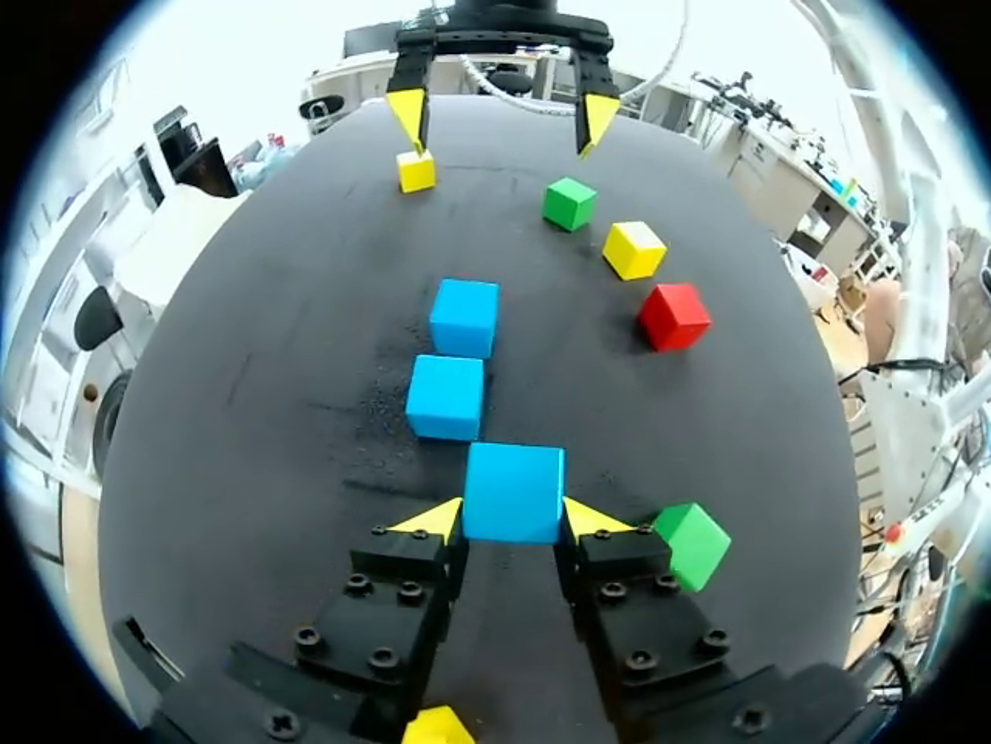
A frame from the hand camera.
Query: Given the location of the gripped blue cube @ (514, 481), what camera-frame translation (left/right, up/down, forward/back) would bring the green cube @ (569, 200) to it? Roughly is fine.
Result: 4 centimeters to the left, 17 centimeters down, 12 centimeters back
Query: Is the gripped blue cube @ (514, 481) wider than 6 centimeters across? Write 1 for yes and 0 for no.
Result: 0
